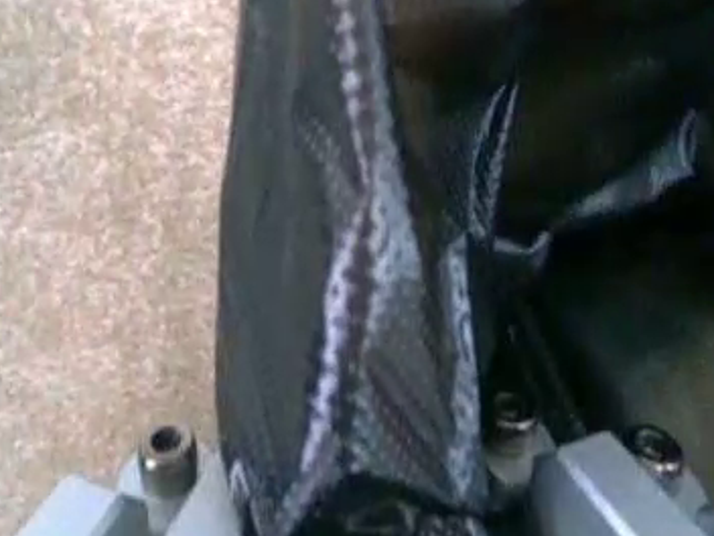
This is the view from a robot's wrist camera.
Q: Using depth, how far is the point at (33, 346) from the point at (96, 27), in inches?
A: around 5.7 inches
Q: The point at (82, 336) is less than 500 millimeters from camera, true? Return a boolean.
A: true
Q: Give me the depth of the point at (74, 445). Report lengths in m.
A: around 0.310 meters
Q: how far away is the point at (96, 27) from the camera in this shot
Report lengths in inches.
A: around 14.7 inches
